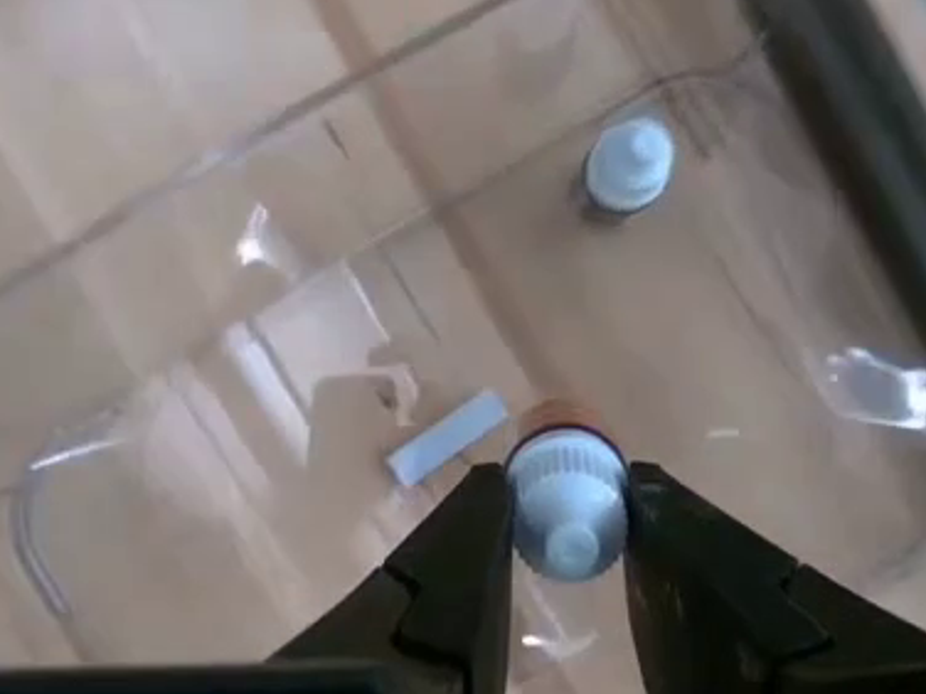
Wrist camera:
**To place the white cap @ (631, 166) at the horizontal centre of the image, should we move it left or right?**
left

**Is the white cap @ (631, 166) over 40 mm across? Answer yes or no.**
no

**Seen from the camera, does the white cap @ (631, 166) have to move closer or farther to get over to the small bottle @ (560, 505)?**
closer

